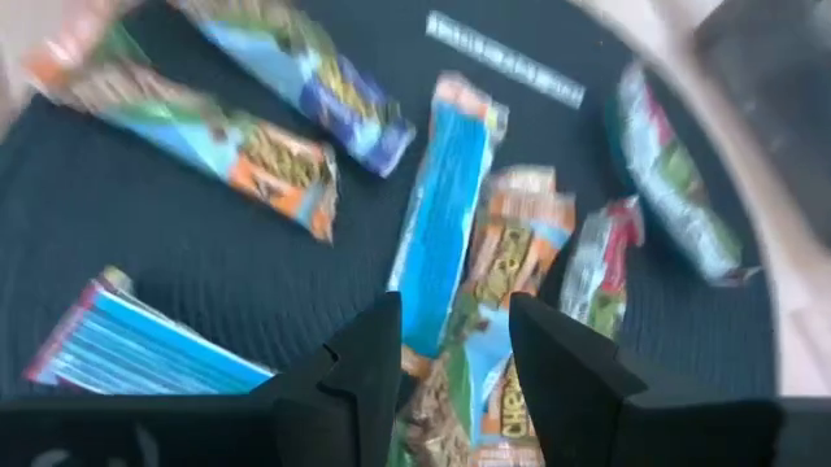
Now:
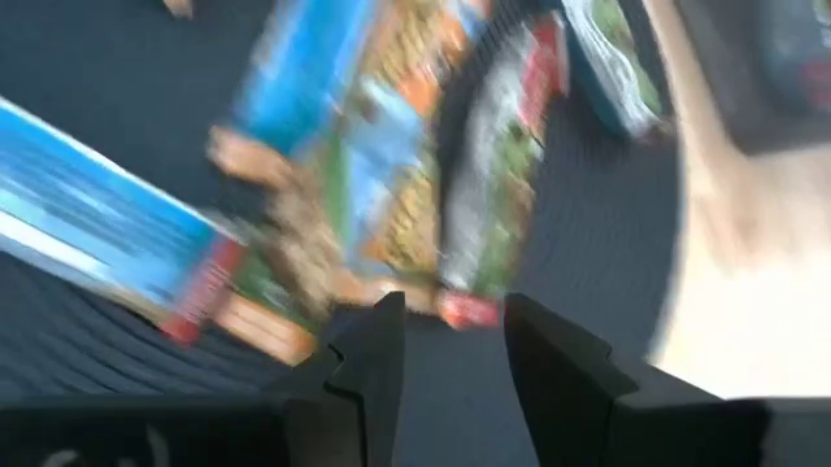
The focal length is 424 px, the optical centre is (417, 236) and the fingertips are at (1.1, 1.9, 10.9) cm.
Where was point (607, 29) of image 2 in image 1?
[679, 189]
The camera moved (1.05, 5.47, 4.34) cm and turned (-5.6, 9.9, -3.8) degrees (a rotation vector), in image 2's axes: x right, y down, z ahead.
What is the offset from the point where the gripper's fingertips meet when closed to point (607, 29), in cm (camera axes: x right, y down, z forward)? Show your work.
In image 1: (679, 189)
Lens distortion: small
Without the rotation = (679, 189) rotated by (5.6, -9.9, 3.8) degrees = (593, 166)
Parallax in y = 166 - 29 = 137 px
Pixels from centre = 166 - 236 = -70 px
Depth = (focal length · move down - pixels from centre · move ahead) / parallax = (424 · 5.47 - (-70) · 4.34) / 137 = (2319.28 - (-303.8)) / 137 = 2623.08 / 137 = 19.1 cm
Right of the camera = (x - centre x) · depth / focal length = (607 - 417) · 19.1 / 424 = 8.6 cm
Down from the camera = (y - centre y) · depth / focal length = (29 - 236) · 19.1 / 424 = -9.3 cm
From the fingertips = (right, down, depth) - fingertips = (8.6, -9.3, 19.1) - (1.1, 1.9, 10.9) = (7.5, -11.2, 8.2) cm
Would the fingertips close on that exact spot? no
